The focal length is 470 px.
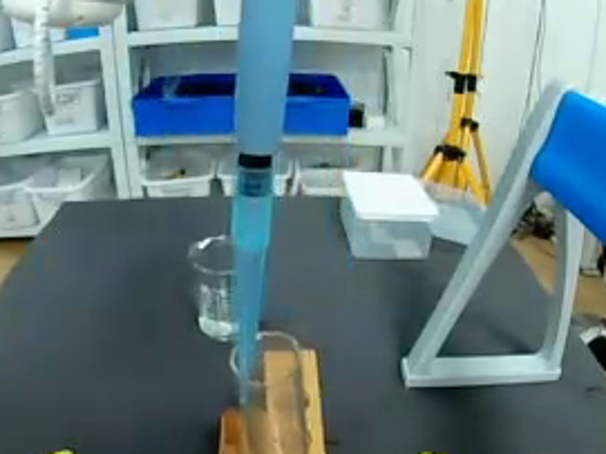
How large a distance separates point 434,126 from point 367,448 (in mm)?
2264

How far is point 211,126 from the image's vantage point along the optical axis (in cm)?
178.7

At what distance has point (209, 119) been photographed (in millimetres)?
1772

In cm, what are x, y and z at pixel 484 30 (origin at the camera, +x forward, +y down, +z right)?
(216.6, -103.0, 94.2)

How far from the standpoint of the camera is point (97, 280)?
516 mm

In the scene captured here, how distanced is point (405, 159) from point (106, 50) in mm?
1310

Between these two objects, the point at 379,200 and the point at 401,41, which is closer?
the point at 379,200

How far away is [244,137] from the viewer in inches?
3.77

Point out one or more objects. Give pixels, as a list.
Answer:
- glass test tube [278, 383]
- beaker [220, 287]

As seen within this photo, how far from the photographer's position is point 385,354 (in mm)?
431

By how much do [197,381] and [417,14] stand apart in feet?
5.696

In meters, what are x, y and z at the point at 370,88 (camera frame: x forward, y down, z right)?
(2.323, -0.708, 0.348)

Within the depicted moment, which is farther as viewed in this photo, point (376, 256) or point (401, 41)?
point (401, 41)

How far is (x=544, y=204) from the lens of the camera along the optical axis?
8.483ft

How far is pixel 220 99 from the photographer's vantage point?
1.717 metres

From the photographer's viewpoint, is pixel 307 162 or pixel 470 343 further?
pixel 307 162

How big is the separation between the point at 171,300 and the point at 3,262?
6.236ft

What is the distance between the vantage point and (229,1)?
1.636 meters
